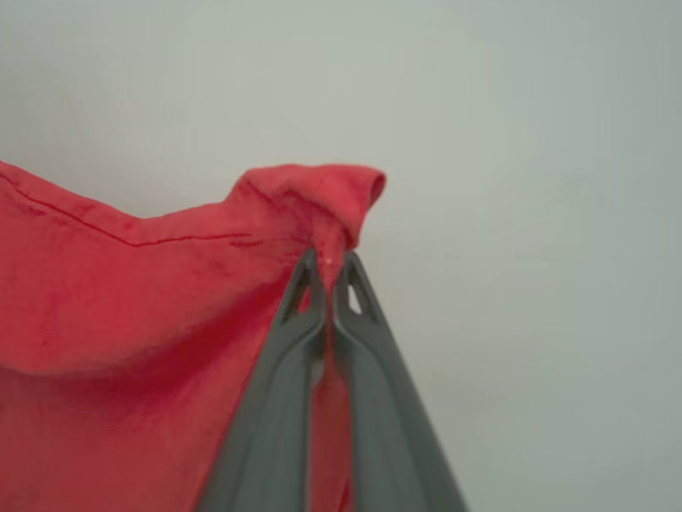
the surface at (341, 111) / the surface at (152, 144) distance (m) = 0.139
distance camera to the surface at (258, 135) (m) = 0.270
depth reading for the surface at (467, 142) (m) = 0.308
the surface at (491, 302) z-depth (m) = 0.283
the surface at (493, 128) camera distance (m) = 0.308
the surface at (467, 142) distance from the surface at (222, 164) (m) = 0.180
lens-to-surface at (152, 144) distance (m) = 0.269
